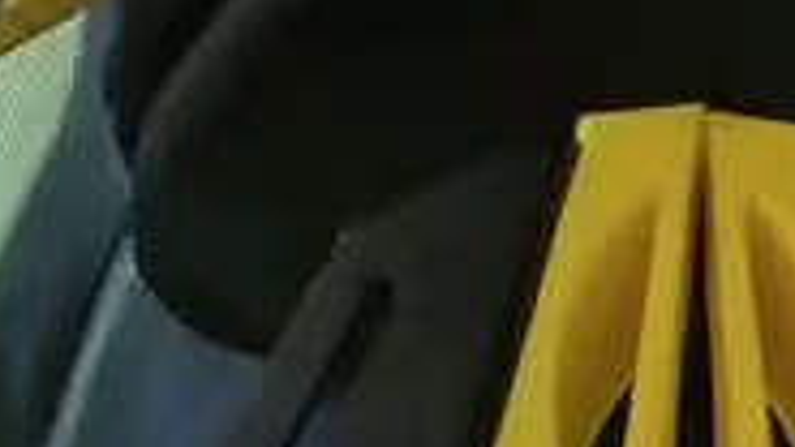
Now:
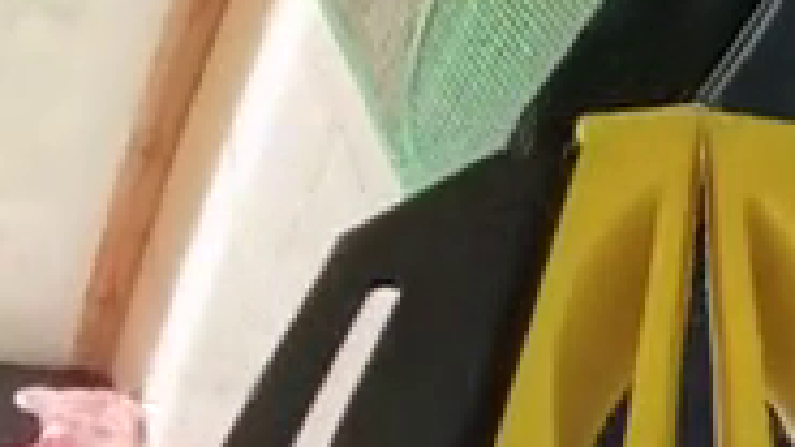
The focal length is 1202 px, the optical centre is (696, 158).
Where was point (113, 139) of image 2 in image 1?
out of view
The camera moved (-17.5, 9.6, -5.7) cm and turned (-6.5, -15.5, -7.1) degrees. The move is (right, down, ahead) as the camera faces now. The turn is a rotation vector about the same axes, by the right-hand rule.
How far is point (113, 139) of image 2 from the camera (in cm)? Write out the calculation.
Match in image 1: out of view, so can't triangulate
Depth by eye ≈ 346.1 cm
